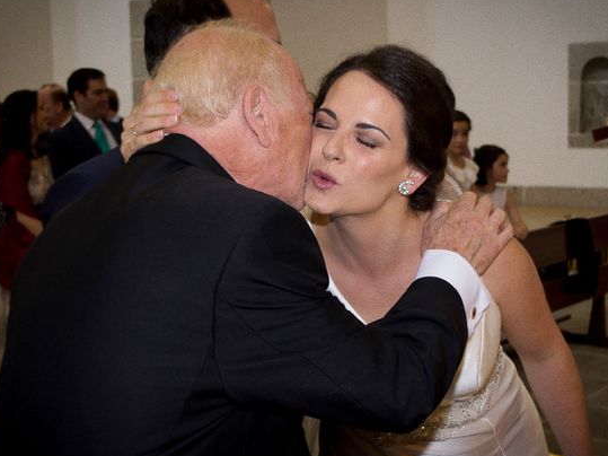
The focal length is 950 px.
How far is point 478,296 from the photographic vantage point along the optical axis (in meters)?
1.77

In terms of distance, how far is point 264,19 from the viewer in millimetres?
2530

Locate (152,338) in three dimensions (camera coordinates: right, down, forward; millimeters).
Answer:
(-200, 146, 1265)

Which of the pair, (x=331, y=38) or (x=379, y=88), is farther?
(x=331, y=38)

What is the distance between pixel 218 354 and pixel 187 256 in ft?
0.45

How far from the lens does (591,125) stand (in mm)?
13393

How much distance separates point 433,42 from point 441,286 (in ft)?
43.3

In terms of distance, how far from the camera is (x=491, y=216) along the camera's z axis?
181 cm

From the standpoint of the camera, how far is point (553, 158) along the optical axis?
44.2 ft

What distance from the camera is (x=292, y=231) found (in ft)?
4.35

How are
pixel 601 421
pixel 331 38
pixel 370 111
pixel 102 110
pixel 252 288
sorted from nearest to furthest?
pixel 252 288 → pixel 370 111 → pixel 601 421 → pixel 102 110 → pixel 331 38

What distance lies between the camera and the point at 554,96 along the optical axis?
530 inches

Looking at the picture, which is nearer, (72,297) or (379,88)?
(72,297)

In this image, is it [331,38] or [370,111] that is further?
[331,38]

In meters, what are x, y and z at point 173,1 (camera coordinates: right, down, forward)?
(-0.32, -0.56, 2.35)

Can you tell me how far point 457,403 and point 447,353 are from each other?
765mm

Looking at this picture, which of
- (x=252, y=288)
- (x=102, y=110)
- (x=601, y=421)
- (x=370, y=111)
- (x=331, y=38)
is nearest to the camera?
(x=252, y=288)

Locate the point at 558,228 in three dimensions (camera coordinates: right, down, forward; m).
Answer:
(1.62, 0.00, 6.06)

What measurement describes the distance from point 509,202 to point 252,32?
5470mm

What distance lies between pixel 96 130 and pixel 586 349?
3427 millimetres

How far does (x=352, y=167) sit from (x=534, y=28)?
1207 cm

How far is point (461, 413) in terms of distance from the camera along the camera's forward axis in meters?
2.12

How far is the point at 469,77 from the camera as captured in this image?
1404 centimetres
